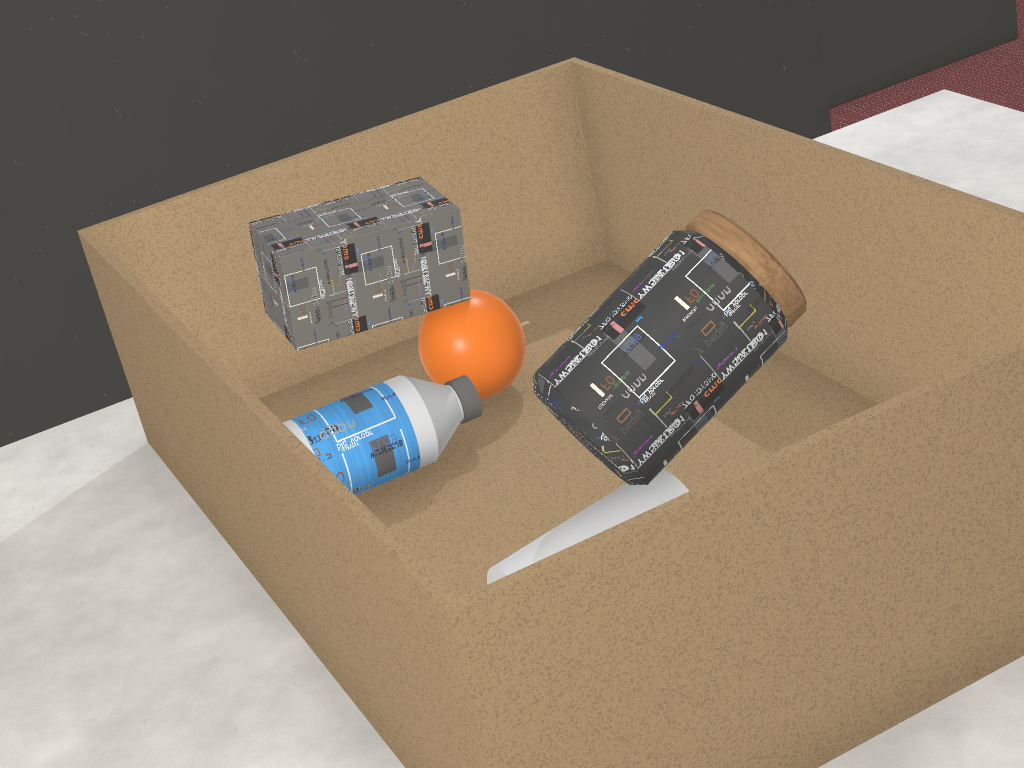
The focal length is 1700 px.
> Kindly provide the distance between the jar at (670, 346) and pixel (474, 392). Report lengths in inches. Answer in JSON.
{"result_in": 11.6}
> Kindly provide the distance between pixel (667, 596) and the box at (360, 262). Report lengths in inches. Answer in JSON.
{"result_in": 18.0}
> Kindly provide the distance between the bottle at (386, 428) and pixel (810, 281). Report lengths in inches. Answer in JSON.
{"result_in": 11.5}
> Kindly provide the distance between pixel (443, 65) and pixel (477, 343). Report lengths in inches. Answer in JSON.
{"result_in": 19.7}
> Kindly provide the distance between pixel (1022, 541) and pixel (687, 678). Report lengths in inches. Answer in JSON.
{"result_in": 7.5}
